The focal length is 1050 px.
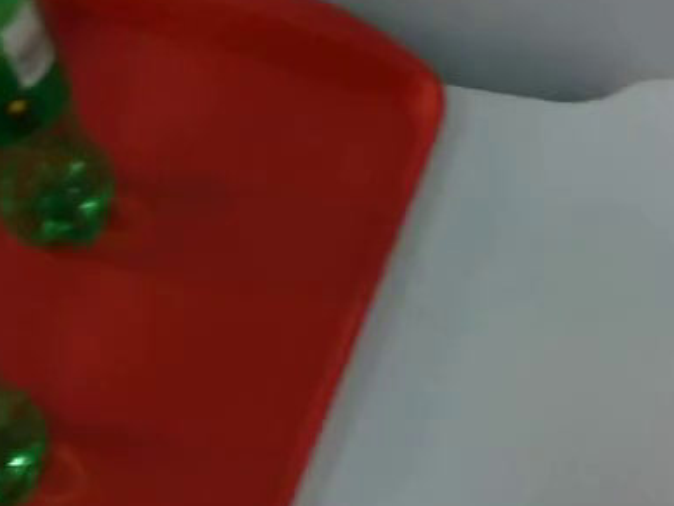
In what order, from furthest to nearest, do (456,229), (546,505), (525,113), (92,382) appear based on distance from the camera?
1. (525,113)
2. (456,229)
3. (92,382)
4. (546,505)

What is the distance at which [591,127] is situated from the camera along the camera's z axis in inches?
22.84

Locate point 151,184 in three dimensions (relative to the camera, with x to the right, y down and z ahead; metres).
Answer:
(-0.100, -0.037, 0.572)

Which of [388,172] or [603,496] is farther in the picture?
[388,172]

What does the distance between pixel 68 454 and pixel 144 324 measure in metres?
0.075

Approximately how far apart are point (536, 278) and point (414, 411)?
9.6cm

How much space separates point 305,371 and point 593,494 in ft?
0.473

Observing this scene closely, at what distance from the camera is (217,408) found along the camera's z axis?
0.500m

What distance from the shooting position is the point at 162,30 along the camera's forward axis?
62.4cm

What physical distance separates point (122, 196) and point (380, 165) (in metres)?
0.140

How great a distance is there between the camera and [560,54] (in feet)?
1.956

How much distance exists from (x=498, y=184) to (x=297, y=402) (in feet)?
0.536

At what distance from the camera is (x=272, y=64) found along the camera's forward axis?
609 millimetres

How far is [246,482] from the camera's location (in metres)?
0.479

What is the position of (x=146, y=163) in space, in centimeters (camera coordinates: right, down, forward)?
(-10.4, -4.9, 58.0)

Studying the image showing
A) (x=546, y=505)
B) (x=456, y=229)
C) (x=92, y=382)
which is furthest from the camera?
(x=456, y=229)

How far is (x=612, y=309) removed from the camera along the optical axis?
52.0 cm

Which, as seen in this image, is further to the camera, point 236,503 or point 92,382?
point 92,382

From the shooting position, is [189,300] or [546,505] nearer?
[546,505]

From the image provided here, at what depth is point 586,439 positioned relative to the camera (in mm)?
485

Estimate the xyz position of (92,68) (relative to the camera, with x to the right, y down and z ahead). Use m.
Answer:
(-0.141, -0.107, 0.618)

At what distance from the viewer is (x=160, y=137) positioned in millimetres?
589

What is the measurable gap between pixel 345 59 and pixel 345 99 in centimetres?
2.2
